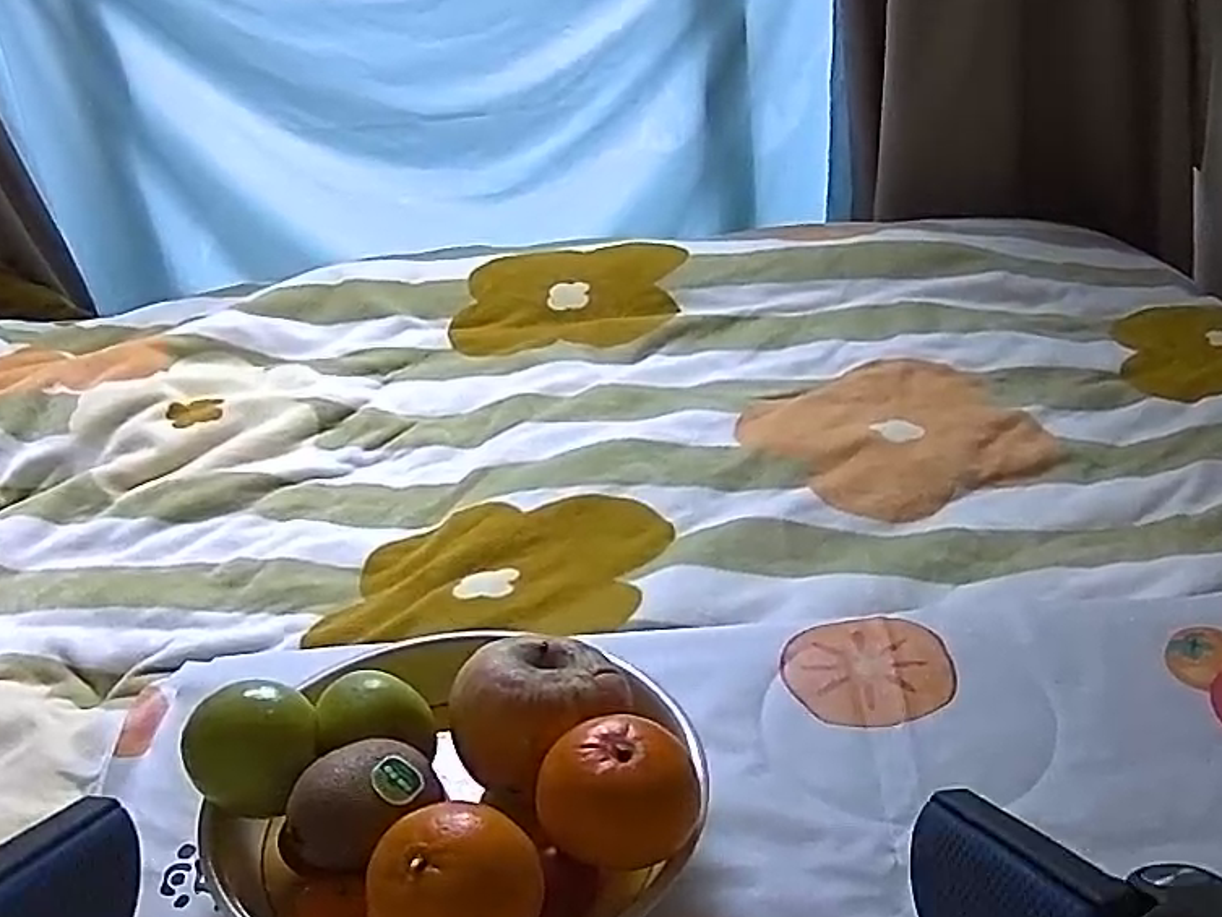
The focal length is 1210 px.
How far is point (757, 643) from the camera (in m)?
0.570
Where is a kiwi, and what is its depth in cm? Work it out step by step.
Location: (362, 799)
Edges: (291, 859), (413, 747)
Apparent size = √((413 - 291)² + (859 - 747)²) = 166 px
Physical size ≈ 6.2 cm
Depth = focal length · physical size / apparent size = 1210 · 6.2 / 166 = 45.2 cm
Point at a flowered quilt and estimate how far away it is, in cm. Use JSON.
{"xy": [546, 447], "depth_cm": 111.3}
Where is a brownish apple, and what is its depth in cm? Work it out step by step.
Location: (537, 698)
Edges: (467, 769), (590, 649)
Apparent size = √((590 - 467)² + (769 - 649)²) = 172 px
Physical size ≈ 6.8 cm
Depth = focal length · physical size / apparent size = 1210 · 6.8 / 172 = 47.8 cm
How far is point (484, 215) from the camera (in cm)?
176.5
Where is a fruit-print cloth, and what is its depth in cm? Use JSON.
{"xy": [1032, 755], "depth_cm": 48.0}
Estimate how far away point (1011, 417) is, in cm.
107.3
